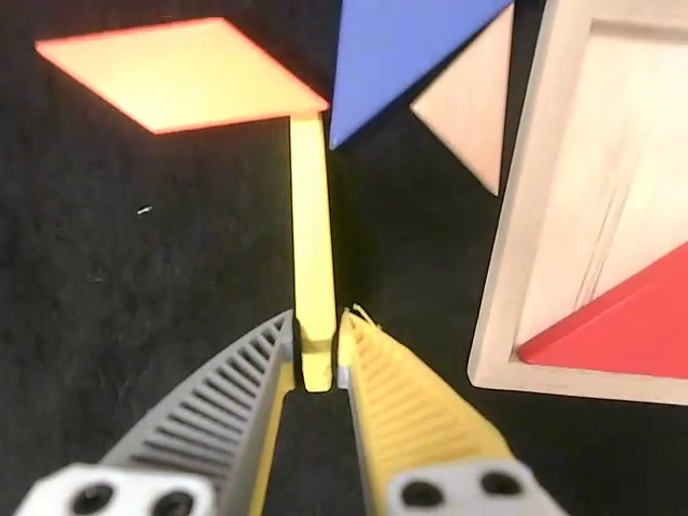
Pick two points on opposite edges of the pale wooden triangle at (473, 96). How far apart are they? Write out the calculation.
Real size ≈ 2.2 cm
Endpoints: (422, 92), (505, 100)
Apparent size = √((505 − 422)² + (100 − 92)²) = 83 px
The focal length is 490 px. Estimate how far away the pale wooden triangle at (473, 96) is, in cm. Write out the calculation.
Distance from the camera = focal length × real size / apparent size = 490 × 2.2 / 83 = 13.0 cm
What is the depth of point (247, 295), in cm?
15.4
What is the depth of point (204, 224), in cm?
14.6
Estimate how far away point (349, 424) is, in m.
0.172
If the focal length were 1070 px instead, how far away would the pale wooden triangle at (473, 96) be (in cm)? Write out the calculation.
Distance from the camera = focal length × real size / apparent size = 1070 × 2.2 / 83 = 28.4 cm
